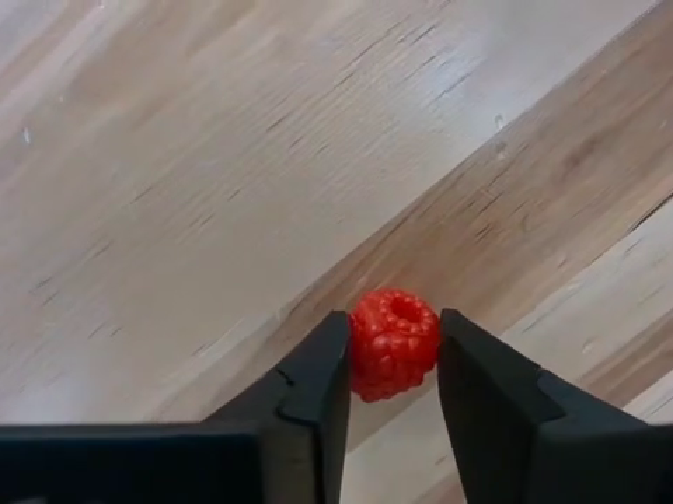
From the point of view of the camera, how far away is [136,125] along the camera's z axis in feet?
0.35

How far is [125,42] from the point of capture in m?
0.10

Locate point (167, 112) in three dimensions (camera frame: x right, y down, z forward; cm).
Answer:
(-3.9, -3.2, 10.8)

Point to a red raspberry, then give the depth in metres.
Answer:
(396, 336), 0.100 metres

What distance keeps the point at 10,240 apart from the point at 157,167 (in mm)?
40

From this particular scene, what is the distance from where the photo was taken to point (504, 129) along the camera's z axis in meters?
0.11

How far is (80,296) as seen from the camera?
0.12 metres

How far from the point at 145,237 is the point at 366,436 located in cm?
8.1

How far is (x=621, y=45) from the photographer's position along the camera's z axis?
109 mm

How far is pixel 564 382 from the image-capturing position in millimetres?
68

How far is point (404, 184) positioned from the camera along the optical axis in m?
0.11

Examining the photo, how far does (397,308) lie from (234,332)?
1.74 inches

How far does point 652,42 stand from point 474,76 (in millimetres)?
47

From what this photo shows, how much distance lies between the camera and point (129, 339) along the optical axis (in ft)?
0.39

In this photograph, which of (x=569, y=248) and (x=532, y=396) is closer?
(x=532, y=396)

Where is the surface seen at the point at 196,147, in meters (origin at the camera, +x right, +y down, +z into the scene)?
(-0.033, -0.025, 0.110)
